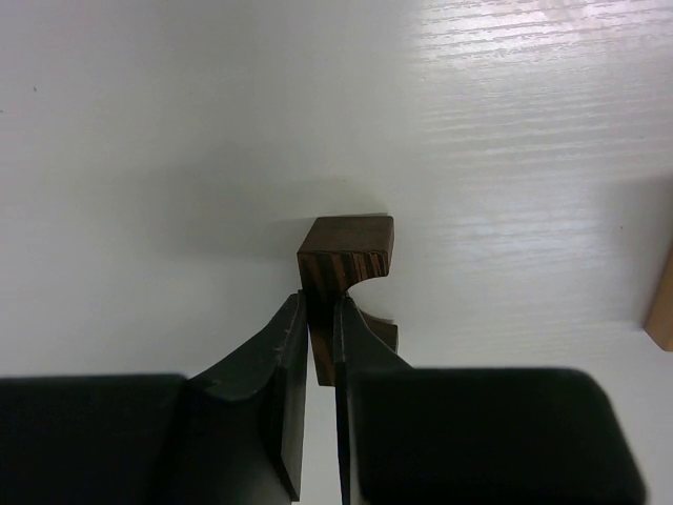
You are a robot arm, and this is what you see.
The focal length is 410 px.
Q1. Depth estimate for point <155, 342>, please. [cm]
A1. 19.4 cm.

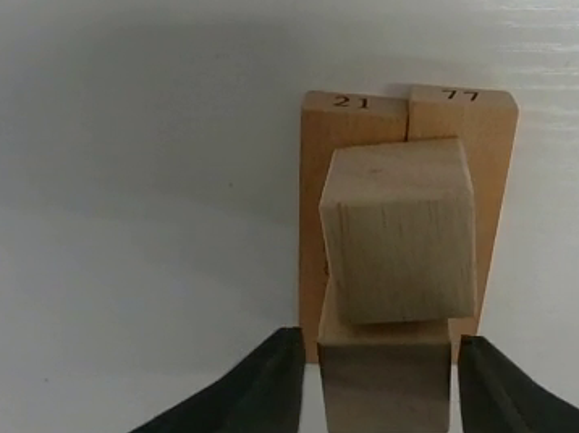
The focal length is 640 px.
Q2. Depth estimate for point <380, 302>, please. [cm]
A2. 12.9 cm.

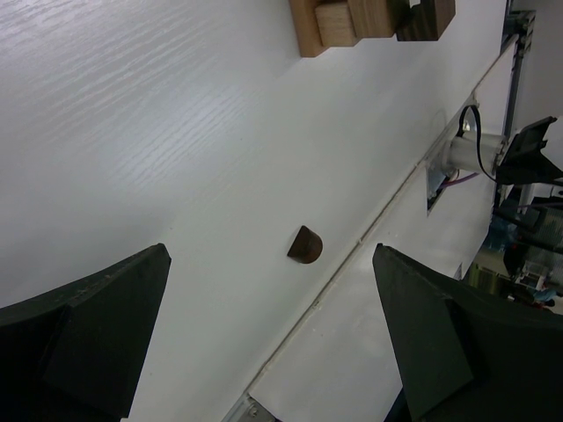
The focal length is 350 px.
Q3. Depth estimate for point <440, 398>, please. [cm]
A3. 8.9 cm.

